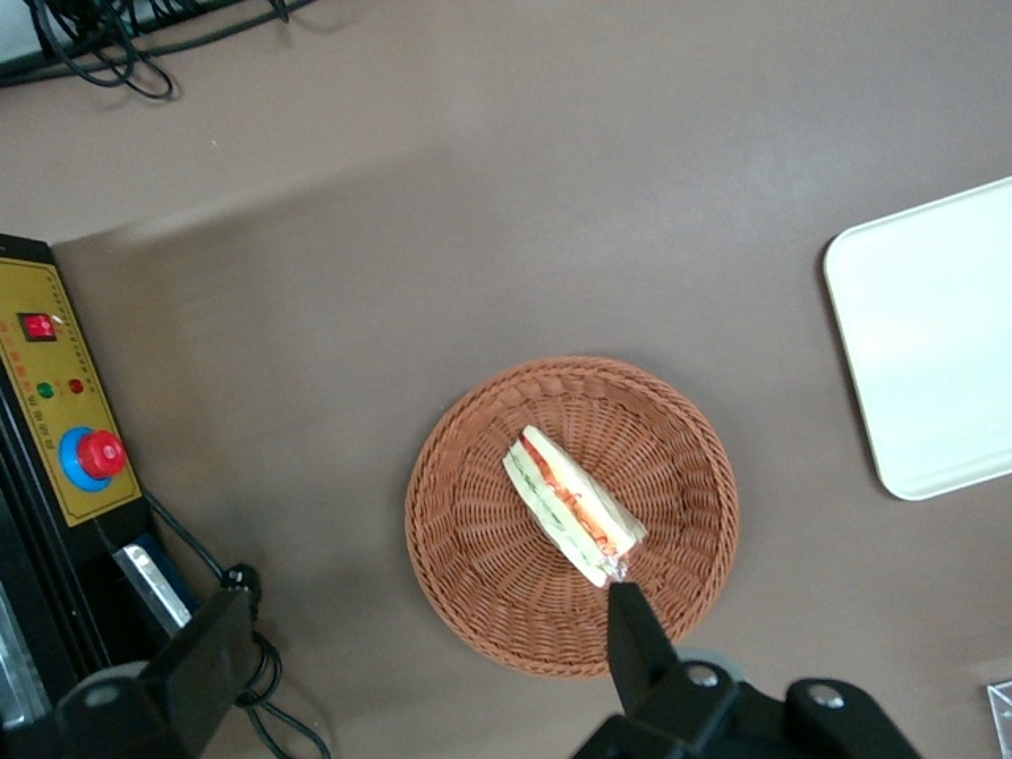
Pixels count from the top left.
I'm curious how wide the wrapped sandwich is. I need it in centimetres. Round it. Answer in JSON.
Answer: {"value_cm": 6}
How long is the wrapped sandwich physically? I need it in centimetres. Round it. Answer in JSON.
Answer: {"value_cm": 14}
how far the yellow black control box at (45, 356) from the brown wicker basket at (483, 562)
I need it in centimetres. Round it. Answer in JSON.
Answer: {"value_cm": 42}
